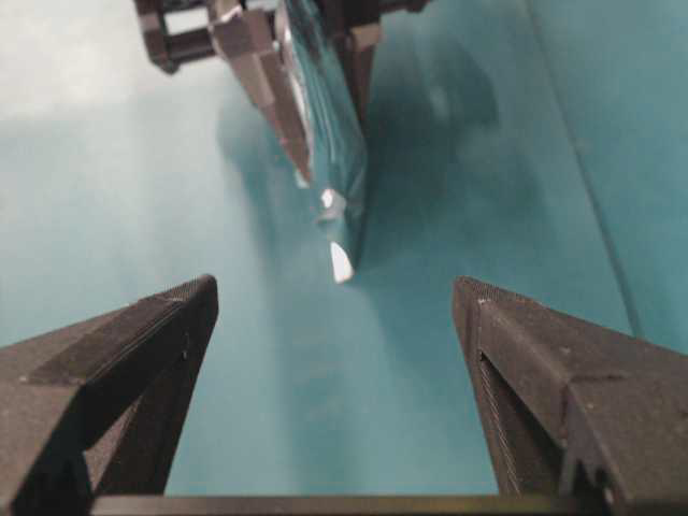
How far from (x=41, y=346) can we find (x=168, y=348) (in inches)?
0.96

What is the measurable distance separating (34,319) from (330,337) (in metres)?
0.167

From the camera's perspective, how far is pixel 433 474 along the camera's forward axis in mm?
350

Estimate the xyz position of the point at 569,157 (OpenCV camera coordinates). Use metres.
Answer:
(0.129, -0.062, 0.393)

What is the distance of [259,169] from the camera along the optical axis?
40.6cm

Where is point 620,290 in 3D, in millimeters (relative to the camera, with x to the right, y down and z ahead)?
(148, 12, 369)

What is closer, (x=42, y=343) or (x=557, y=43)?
(x=42, y=343)

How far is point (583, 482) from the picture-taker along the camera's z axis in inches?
3.49

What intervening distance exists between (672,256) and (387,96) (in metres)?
0.182

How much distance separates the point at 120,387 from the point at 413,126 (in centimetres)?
32.6

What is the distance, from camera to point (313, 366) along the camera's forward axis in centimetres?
37.1

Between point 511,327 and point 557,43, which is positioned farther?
point 557,43

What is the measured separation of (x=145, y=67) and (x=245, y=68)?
0.388 ft

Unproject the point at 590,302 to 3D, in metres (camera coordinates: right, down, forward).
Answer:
(0.132, 0.018, 0.369)

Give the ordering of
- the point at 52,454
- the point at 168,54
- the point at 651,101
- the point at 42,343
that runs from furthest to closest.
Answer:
the point at 651,101 → the point at 168,54 → the point at 42,343 → the point at 52,454

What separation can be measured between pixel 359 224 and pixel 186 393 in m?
0.250

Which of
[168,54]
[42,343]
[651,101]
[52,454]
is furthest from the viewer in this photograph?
[651,101]

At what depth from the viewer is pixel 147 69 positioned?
433mm

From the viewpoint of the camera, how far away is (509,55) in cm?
41.5

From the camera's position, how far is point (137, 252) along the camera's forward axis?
39.8cm

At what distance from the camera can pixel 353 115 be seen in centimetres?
26.7

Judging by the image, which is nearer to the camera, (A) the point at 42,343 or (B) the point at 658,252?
(A) the point at 42,343

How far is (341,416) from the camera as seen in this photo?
36.2 centimetres
